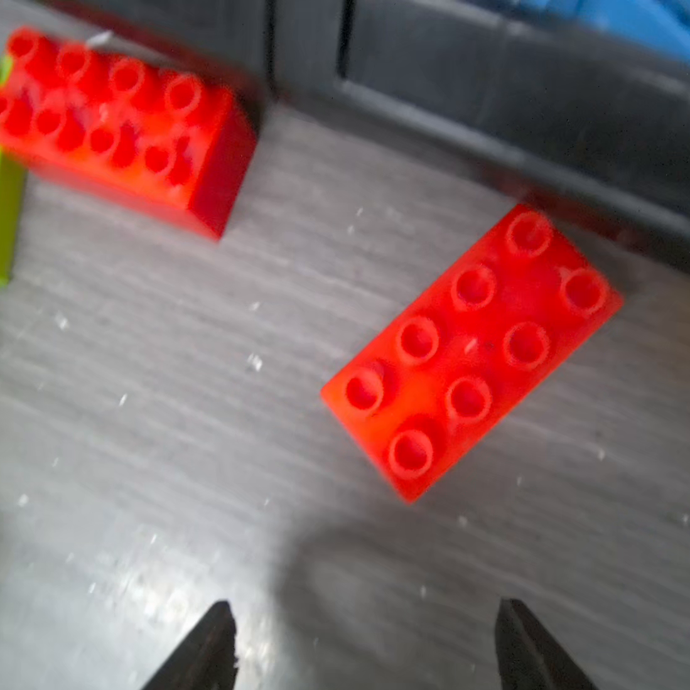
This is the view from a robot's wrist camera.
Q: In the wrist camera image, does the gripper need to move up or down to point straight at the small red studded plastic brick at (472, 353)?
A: up
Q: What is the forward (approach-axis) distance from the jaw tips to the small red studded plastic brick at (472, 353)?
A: 25 mm
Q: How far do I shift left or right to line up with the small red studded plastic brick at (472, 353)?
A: 23 mm to the right
